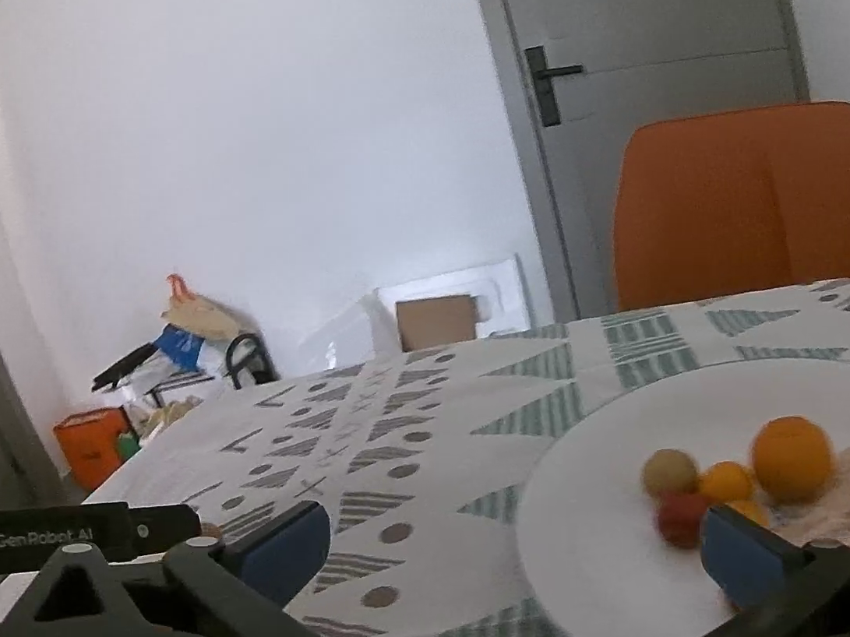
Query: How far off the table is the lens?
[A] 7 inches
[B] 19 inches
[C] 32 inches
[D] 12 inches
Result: A
